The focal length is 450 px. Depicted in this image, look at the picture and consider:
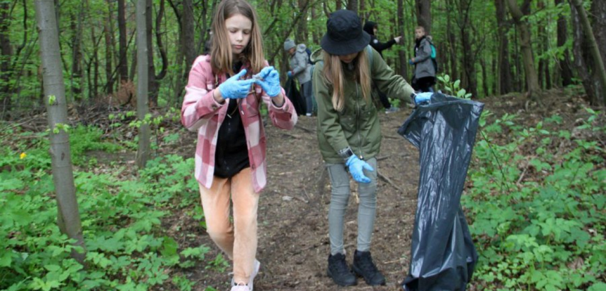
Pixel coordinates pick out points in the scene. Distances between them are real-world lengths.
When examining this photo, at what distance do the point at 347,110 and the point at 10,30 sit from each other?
9.61 m

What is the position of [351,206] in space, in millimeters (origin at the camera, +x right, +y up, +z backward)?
(519, -655, -4895)

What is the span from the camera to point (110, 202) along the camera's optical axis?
4.11 m

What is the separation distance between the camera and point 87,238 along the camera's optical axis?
3.45 m

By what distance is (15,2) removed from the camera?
9.02 m

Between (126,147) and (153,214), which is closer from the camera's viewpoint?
(153,214)

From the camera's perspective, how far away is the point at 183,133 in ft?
24.8

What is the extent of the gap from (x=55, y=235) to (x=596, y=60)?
16.4 ft

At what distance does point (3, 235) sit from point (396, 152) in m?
5.06

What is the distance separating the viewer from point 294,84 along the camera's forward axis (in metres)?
10.3

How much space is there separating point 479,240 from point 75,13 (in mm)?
11793

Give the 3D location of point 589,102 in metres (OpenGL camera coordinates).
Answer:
(4.37, 0.65, -6.94)

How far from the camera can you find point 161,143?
285 inches

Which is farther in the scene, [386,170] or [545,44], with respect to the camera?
[545,44]

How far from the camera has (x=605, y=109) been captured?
5.79 meters

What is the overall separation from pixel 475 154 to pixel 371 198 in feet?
10.3

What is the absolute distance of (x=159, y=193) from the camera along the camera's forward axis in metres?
4.71

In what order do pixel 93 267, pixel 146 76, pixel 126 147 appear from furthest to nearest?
pixel 126 147 > pixel 146 76 > pixel 93 267

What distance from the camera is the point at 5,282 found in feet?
9.21

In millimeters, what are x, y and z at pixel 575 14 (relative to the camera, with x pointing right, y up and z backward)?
(3695, 1780, -6172)

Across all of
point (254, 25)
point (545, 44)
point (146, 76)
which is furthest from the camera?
point (545, 44)

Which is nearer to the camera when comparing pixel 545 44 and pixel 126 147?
pixel 126 147

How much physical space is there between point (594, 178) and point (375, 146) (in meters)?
2.29
